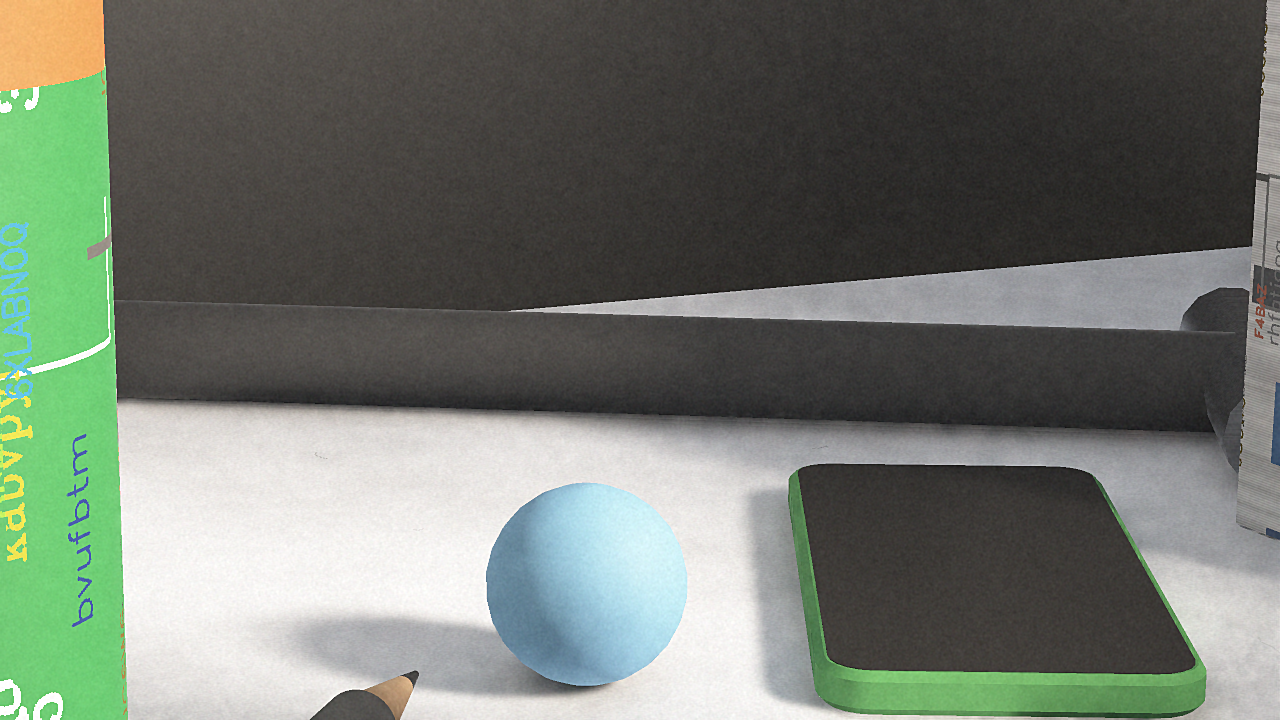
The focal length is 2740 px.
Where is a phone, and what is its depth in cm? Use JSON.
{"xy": [982, 595], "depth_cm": 52.4}
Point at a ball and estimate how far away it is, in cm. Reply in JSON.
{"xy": [586, 584], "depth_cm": 47.7}
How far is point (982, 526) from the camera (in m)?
0.570
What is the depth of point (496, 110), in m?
0.913
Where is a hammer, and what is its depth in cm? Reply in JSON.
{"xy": [697, 365], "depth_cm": 67.8}
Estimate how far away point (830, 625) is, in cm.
50.5
